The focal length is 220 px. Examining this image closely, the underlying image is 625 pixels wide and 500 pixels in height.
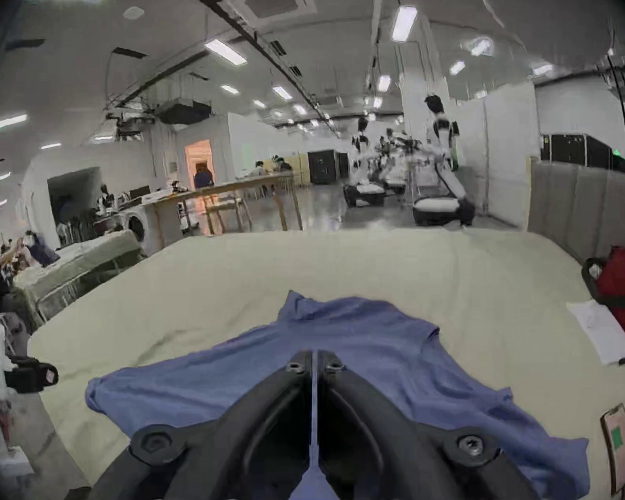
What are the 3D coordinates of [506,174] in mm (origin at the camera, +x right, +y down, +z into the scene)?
(2410, -978, 2008)

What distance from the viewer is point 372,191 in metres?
3.578

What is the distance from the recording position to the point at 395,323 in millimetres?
385

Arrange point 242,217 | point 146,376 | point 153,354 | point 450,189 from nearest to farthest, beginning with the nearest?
point 146,376 → point 153,354 → point 450,189 → point 242,217

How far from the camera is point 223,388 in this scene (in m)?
0.291

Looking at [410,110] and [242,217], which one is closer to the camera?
[242,217]

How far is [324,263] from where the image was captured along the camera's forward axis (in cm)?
70.9

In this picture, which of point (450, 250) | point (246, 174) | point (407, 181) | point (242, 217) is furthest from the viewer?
point (246, 174)

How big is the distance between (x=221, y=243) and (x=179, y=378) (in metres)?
0.871

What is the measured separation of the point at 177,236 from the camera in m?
2.693

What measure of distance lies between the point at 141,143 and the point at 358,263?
879.0 centimetres

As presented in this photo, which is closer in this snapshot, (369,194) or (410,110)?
(369,194)

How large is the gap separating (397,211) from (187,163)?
7.224 meters

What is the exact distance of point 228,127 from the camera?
6.149 meters

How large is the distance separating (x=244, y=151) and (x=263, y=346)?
7.879 m

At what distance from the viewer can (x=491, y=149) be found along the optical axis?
7.158 feet

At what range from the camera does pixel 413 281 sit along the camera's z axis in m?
0.536

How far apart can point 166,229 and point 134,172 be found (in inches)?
226.23

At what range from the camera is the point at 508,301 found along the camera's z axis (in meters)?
0.380

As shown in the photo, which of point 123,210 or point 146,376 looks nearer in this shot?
point 146,376

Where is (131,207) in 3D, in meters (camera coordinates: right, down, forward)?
(-2.241, -0.549, 2.164)

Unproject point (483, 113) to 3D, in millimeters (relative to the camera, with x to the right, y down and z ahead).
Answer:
(2364, -1936, 2146)

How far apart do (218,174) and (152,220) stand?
17.149 ft
